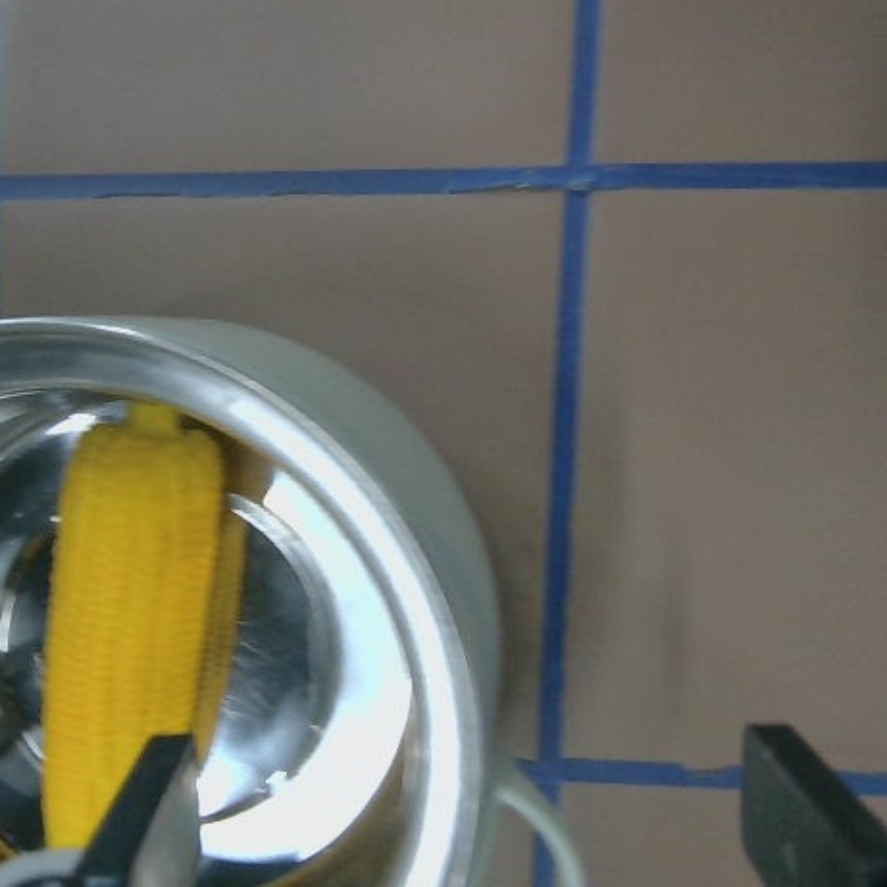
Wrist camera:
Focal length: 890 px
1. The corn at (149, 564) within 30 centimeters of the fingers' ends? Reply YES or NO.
YES.
